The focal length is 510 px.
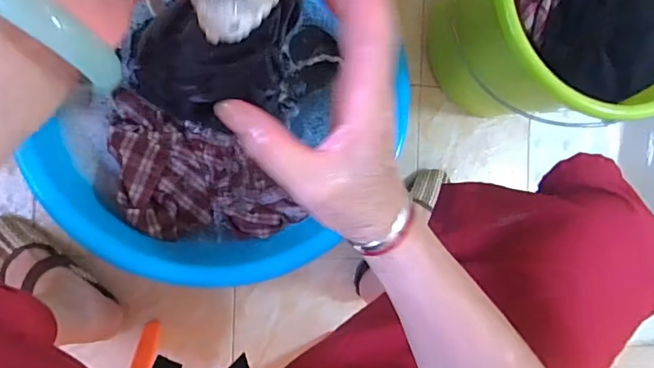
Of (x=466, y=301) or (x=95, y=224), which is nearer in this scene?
(x=466, y=301)

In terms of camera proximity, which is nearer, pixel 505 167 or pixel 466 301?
pixel 466 301

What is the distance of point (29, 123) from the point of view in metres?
0.17

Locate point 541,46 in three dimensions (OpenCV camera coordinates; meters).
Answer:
(0.249, -0.160, 0.593)

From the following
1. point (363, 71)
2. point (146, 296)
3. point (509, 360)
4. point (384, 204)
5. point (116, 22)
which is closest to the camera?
point (116, 22)

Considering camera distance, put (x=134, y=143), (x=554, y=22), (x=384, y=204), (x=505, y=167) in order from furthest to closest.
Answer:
1. (x=505, y=167)
2. (x=134, y=143)
3. (x=554, y=22)
4. (x=384, y=204)

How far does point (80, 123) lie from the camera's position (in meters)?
0.67

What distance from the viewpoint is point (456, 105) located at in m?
0.88

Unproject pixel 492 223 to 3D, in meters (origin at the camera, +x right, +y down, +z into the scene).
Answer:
(0.168, 0.039, 0.515)

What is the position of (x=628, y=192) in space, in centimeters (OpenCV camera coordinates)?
(25.6, 0.7, 43.4)

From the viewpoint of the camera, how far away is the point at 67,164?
64.0 centimetres

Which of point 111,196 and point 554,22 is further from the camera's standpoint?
point 111,196

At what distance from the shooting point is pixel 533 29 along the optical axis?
58.2 cm

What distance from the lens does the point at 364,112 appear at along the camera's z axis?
246mm

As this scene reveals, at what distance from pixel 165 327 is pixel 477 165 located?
581mm

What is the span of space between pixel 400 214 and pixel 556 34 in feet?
1.37

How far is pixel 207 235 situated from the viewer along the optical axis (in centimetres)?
73.3

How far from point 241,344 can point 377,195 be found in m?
0.62

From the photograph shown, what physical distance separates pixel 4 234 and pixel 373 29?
2.249 feet

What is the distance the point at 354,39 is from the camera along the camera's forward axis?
23.4 centimetres

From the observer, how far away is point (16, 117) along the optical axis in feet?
0.55

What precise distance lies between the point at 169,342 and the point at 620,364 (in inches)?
32.23

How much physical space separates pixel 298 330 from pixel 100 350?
0.30 metres
